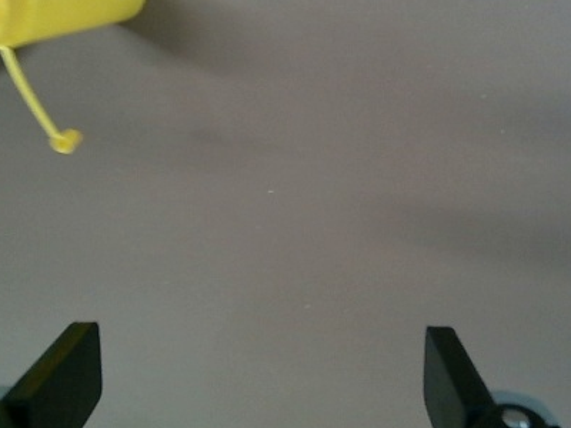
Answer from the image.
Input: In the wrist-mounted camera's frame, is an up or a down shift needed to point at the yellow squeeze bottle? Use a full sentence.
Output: To aim directly at the yellow squeeze bottle, the end effector must shift, in its own camera frame, up.
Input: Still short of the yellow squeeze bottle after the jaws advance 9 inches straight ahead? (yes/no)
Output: No
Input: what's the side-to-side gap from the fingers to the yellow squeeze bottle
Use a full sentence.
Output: Measured sideways from the fingers, the position of the yellow squeeze bottle is 5.0 inches left.
